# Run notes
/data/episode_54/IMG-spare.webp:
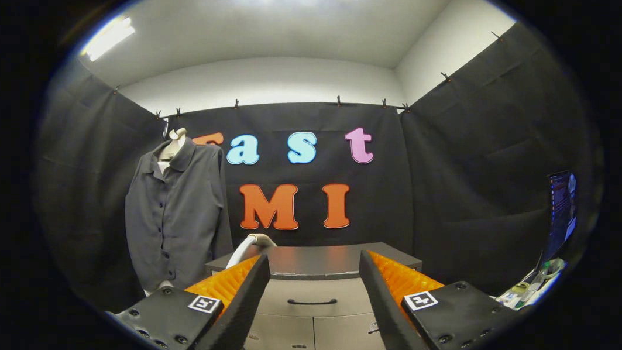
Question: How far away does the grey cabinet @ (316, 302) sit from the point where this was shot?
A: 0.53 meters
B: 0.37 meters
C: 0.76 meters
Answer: B

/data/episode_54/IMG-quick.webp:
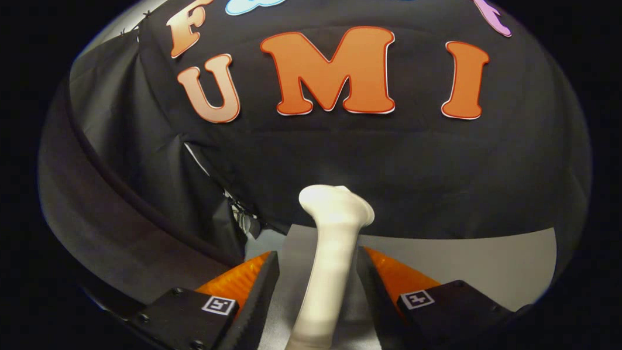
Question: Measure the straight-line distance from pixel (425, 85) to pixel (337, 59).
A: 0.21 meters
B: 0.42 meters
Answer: A

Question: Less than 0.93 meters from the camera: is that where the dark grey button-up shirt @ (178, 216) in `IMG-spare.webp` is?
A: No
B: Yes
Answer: B

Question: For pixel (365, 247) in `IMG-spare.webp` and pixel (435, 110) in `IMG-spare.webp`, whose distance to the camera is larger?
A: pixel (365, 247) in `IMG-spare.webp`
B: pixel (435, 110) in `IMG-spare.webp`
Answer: B

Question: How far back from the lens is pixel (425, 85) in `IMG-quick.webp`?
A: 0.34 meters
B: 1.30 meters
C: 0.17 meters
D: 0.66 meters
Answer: A

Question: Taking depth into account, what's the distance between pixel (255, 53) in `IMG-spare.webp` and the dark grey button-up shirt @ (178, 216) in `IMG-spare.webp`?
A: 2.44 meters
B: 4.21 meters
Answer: A

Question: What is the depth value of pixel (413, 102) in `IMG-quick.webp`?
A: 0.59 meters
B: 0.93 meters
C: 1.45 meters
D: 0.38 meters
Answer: D

